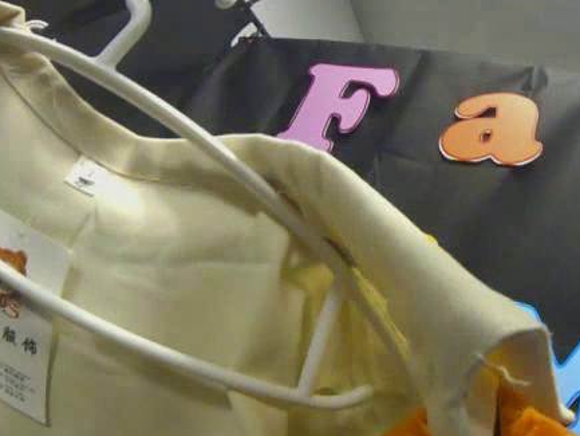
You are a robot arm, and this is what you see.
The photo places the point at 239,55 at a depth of 4.2ft.
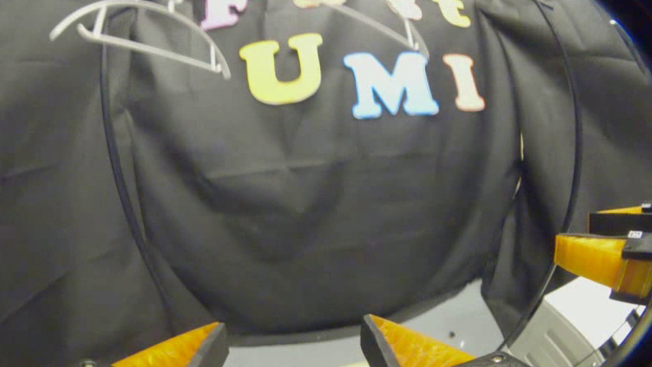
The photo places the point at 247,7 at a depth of 2.7ft.
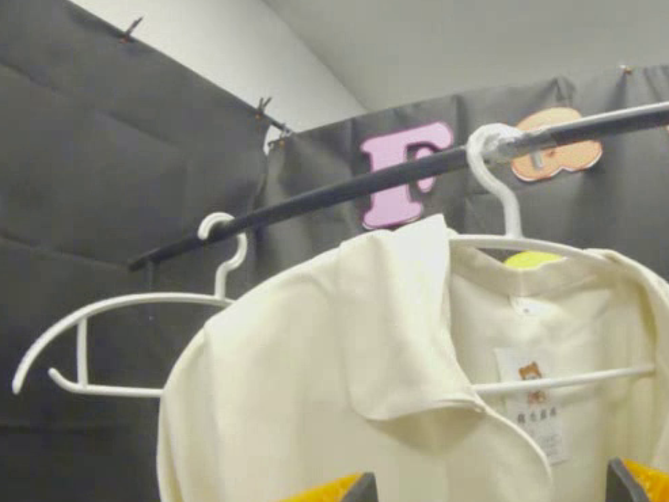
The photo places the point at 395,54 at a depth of 7.9ft.
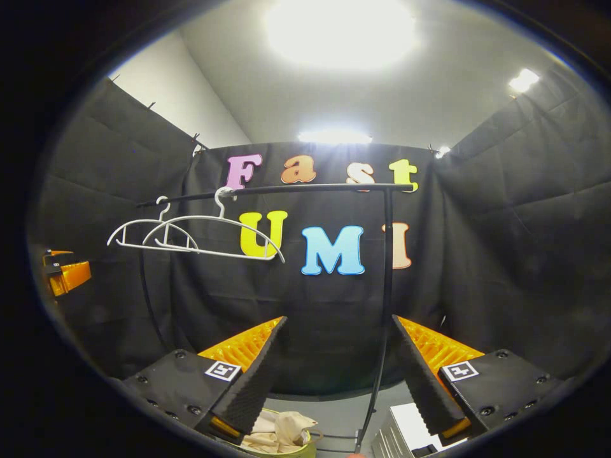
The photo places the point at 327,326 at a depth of 3.3ft.
